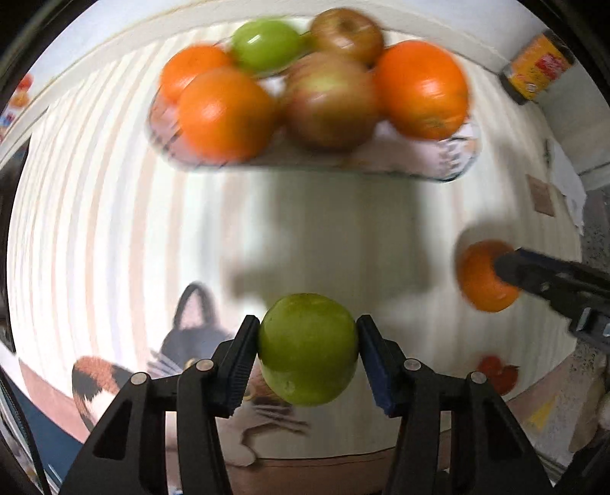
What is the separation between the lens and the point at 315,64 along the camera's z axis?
9.3cm

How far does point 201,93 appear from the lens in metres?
0.090

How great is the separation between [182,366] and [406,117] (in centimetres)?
23.2

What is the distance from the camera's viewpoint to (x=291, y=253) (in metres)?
0.154

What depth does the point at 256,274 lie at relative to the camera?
151 millimetres

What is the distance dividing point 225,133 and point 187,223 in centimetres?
7.6

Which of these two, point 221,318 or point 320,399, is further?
point 221,318

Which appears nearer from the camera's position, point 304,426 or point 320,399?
point 320,399

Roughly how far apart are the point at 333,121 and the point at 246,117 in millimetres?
45

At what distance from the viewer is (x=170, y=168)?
0.152 meters

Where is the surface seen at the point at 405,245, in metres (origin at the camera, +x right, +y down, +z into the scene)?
(0.072, -0.010, 0.159)

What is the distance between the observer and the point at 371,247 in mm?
157

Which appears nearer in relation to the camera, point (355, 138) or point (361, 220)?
point (355, 138)

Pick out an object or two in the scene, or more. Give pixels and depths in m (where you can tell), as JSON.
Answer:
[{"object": "striped tablecloth", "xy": [95, 209]}, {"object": "green apple", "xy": [308, 348], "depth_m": 0.089}, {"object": "orange", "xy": [487, 275], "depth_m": 0.112}]

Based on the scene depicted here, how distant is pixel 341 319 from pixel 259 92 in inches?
4.77

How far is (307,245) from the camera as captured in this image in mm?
155

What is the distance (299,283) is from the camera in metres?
0.153

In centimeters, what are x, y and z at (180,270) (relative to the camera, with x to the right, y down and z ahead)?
(-8.8, 0.8, 14.8)
